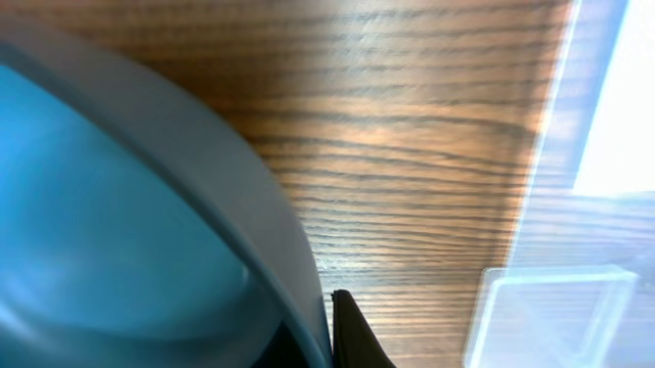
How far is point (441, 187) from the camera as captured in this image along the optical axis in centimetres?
13.5

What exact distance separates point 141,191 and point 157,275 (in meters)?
0.034

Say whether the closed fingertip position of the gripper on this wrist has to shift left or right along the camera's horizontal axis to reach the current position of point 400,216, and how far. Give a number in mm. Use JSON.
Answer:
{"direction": "right", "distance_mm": 31}

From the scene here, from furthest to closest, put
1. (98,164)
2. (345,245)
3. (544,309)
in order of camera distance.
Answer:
(544,309) → (345,245) → (98,164)

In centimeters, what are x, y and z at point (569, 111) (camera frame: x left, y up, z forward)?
(-9.3, 2.9, 12.8)

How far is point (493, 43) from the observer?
116 mm

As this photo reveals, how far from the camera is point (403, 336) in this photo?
16.3 centimetres

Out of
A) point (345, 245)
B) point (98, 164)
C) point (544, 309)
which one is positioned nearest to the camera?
point (98, 164)

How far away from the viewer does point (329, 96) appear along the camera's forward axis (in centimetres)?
11.8

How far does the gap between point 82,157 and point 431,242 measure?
0.135 m

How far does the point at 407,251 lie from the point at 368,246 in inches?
0.70

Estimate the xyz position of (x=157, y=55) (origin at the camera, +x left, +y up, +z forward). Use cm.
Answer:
(5.6, 4.2, 10.8)

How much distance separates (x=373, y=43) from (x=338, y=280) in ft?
0.319

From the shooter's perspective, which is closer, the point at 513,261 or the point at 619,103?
the point at 619,103

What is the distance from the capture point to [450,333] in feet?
0.542

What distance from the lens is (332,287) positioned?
14.8 centimetres

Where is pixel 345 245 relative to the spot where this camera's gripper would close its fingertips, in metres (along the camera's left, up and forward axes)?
(-0.008, 0.008, 0.045)

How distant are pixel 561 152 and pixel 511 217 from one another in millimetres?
33

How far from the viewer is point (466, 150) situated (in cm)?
13.0

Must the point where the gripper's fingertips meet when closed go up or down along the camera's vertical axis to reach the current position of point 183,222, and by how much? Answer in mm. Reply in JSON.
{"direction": "up", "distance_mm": 21}

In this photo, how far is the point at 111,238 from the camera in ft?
0.391

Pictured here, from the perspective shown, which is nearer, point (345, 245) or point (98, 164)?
point (98, 164)

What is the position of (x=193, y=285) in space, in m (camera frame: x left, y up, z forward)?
(0.051, -0.038, 0.126)

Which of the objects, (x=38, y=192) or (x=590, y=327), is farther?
(x=590, y=327)

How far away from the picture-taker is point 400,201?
0.136m

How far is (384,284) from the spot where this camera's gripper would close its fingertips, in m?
0.062

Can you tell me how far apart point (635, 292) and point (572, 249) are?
1.96 inches
